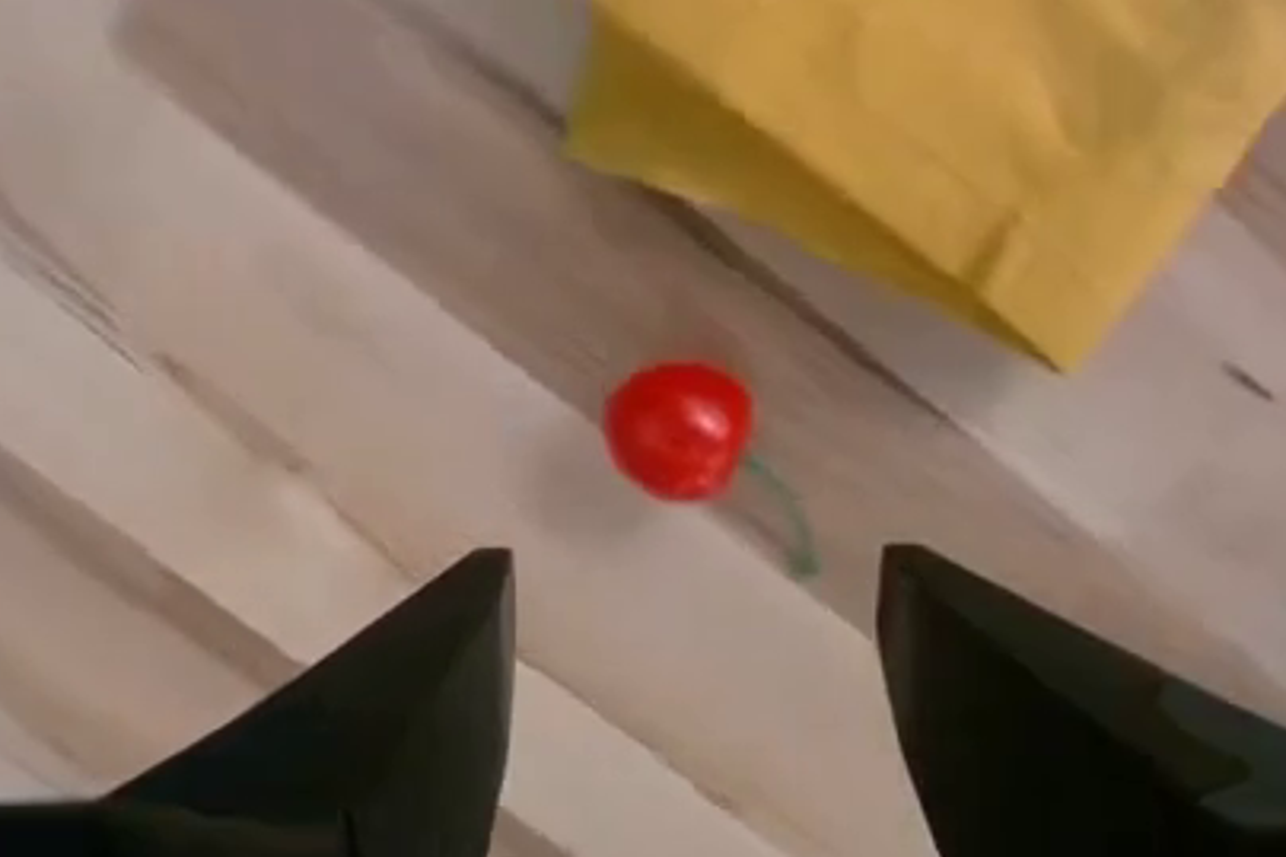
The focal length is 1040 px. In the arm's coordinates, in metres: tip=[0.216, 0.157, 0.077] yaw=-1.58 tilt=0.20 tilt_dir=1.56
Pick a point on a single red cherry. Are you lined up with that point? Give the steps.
Single red cherry: pixel (682, 434)
Going straight down, the gripper lands at: (767, 346)
Offset right in the image ≈ -0.013 m
Offset up in the image ≈ -0.010 m
Image right, in the arm's axes = (cos(yaw), sin(yaw)) = (cos(-1.58), sin(-1.58)) = (-0.009, -1.000)
Image up, in the arm's axes = (-sin(yaw), cos(yaw)) = (1.000, -0.009)
Move = offset right × image right + offset up × image up = -0.013 × (-0.009, -1.000) + (-0.010) × (1.000, -0.009) = (-0.010, 0.013) m
Target = tip + move = (0.216, 0.157) + (-0.010, 0.013) = (0.206, 0.170) m
Length of the move = √((-0.010)² + 0.013²) = 0.016 m
Lined up (within 0.02 m)? 0.016 < 0.02, so yes
